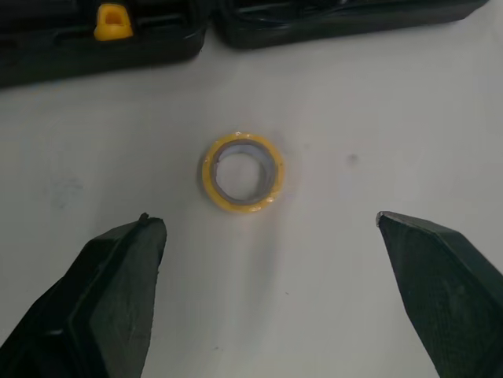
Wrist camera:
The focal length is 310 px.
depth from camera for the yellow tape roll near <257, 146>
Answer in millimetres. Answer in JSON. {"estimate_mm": 187}
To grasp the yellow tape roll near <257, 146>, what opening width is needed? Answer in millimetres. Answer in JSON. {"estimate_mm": 48}
